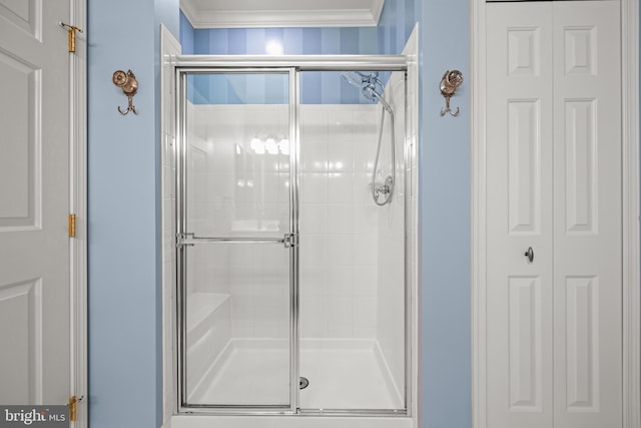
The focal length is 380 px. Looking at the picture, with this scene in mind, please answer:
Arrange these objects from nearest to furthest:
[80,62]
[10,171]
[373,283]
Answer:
[10,171] → [80,62] → [373,283]

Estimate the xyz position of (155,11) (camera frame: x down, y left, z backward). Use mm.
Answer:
(-933, 760, -1732)

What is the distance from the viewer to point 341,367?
8.48 ft

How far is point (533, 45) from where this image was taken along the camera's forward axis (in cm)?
170

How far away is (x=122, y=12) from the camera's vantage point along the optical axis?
172cm

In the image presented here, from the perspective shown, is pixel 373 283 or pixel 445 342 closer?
pixel 445 342

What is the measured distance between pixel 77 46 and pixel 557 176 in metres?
2.23

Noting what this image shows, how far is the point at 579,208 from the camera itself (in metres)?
1.71

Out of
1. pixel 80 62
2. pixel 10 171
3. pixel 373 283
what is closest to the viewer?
pixel 10 171

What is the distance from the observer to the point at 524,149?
1711mm

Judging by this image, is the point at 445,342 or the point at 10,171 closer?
the point at 10,171

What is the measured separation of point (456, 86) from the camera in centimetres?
165

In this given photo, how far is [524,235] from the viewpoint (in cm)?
171

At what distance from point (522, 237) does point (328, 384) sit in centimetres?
140

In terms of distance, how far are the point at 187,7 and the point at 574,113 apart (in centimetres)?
277

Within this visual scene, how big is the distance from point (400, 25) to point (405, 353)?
1.83 meters

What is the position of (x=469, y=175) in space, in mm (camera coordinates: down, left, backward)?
(-173, -677, -1710)

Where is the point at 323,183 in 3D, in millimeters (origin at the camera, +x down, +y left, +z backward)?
(-238, -20, -2979)

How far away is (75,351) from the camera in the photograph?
1.67 meters

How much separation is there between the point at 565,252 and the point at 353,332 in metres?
1.69

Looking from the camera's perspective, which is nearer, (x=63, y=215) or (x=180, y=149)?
(x=63, y=215)

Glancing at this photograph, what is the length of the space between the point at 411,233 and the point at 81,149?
5.17ft

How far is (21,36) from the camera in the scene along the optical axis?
142 centimetres
